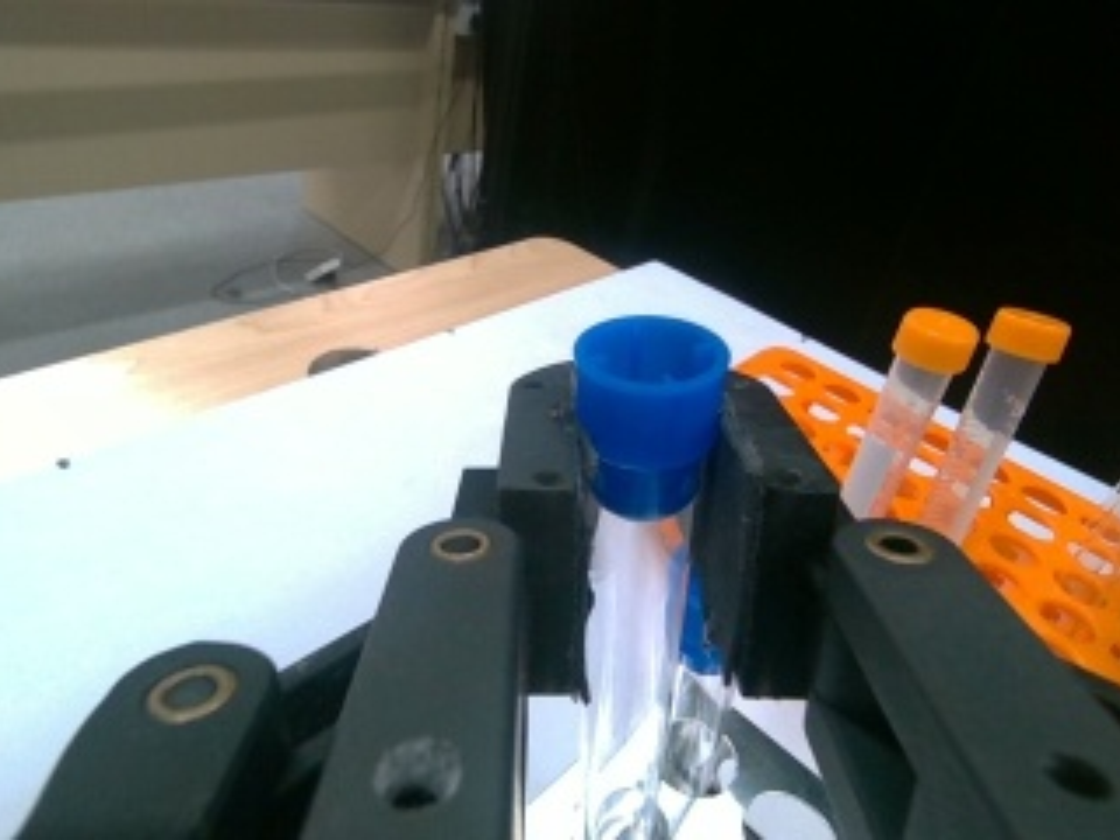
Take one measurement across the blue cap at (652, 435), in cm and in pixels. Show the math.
Real size ≈ 2.7 cm
Opposite edges: (652, 316), (652, 516)
Size in pixels = 516 - 316 = 200 px
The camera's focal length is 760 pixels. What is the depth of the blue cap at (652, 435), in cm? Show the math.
Depth = focal length * real size / size in pixels = 760 * 2.7 / 200 = 10.3 cm
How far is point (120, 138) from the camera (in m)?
1.363
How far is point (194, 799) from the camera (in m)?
0.048
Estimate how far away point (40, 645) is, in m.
0.232
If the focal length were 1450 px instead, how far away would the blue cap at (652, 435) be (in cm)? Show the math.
Depth = focal length * real size / size in pixels = 1450 * 2.7 / 200 = 19.6 cm
